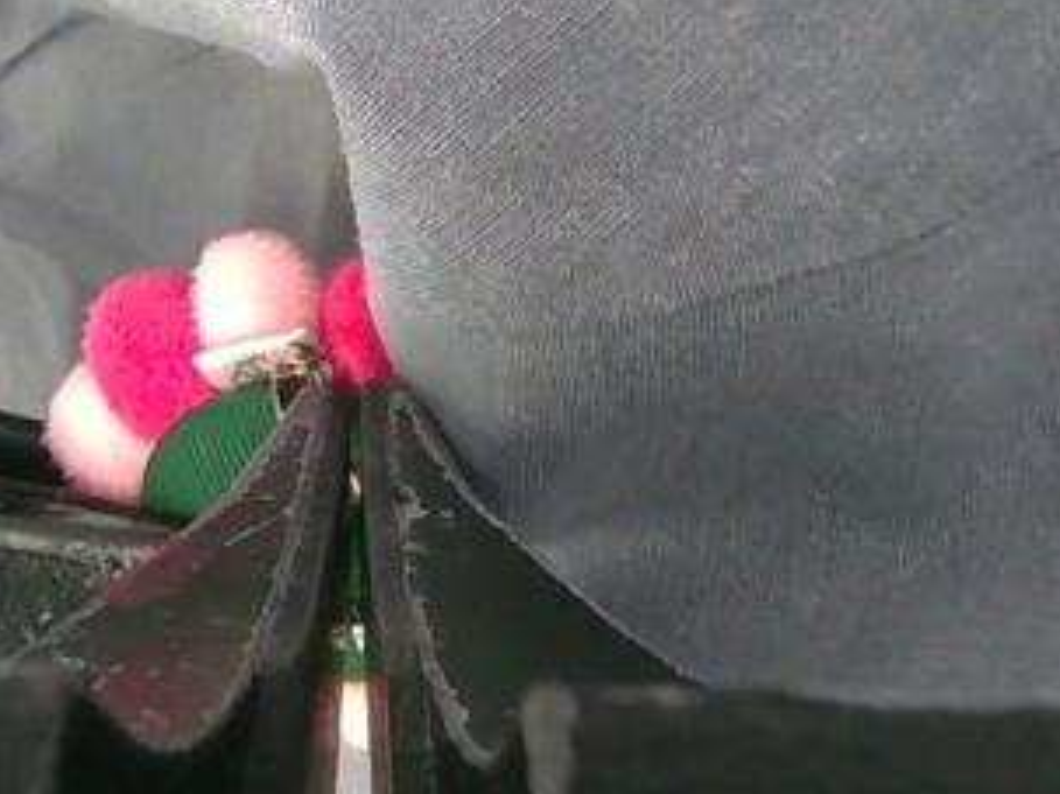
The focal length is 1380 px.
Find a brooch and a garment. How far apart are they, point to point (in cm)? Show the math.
Brooch: pixel (180, 351), depth: about 15.4 cm
Garment: pixel (844, 1), depth: about 11.9 cm
Difference in the image plane: about 7.2 cm
Depth difference = 15.4 - 11.9 = 3.5 cm
Distance = sqrt(difference in the image plane^2 + depth difference^2) = sqrt(7.2^2 + 3.5^2) = 8.0 cm
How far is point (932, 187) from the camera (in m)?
0.119
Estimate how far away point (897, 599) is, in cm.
12.7
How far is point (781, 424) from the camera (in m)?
0.126
